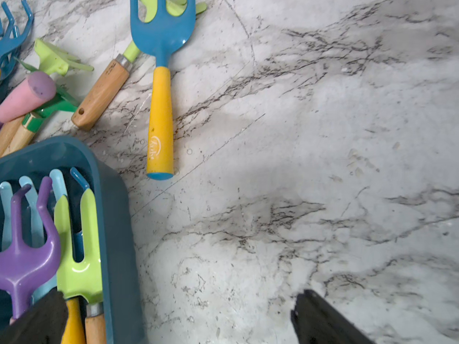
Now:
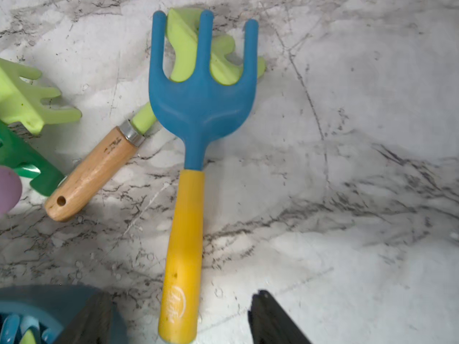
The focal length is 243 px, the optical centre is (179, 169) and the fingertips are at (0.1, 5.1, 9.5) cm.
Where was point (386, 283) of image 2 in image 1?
[302, 113]
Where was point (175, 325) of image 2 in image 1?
[155, 160]
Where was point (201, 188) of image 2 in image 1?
[167, 78]
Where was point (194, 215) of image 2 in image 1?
[164, 92]
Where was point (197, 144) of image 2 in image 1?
[162, 53]
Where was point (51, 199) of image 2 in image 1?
[75, 112]
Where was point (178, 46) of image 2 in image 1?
[147, 3]
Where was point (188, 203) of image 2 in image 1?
[160, 85]
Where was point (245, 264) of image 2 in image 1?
[205, 128]
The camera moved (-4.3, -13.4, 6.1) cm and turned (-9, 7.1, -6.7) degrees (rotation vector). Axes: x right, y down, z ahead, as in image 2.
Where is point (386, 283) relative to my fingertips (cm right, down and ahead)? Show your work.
Same point in image 1: (302, 113)
Lens distortion: small
Corrected for the turn = (302, 113) rotated by (9, -7.1, 6.7) degrees = (278, 89)
Disparity in y = 89 - 283 = -194 px
Pixels from centre = 89 - 169 = -80 px
Depth = (focal length · move down - pixels from centre · move ahead) / disparity = (243 · (-13.4) - (-80) · 6.1) / (-194) = (-3256.2 - (-488)) / (-194) = -2768.2 / (-194) = 14.3 cm
Right of the camera ≈ 12.2 cm
Down from the camera ≈ 6.3 cm
Offset = (right, down, depth) - fingertips = (12.2, 6.3, 14.3) - (0.1, 5.1, 9.5) = (12.1, 1.2, 4.8) cm
Between the fingers? no
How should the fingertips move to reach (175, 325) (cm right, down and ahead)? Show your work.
Same point in image 1: (155, 160)
Lens distortion: small
Corrected for the turn = (155, 160) rotated by (9, -7.1, 6.7) degrees = (127, 116)
Disparity in y = 116 - 325 = -209 px
Pixels from centre = 116 - 169 = -53 px
Depth = (focal length · move down - pixels from centre · move ahead) / disparity = (243 · (-13.4) - (-53) · 6.1) / (-209) = (-3256.2 - (-323.3)) / (-209) = -2932.9 / (-209) = 14.0 cm
Right of the camera ≈ -0.2 cm
Down from the camera ≈ 8.4 cm
Offset = (right, down, depth) - fingertips = (-0.2, 8.4, 14.0) - (0.1, 5.1, 9.5) = (-0.3, 3.3, 4.5) cm
Between the fingers? no
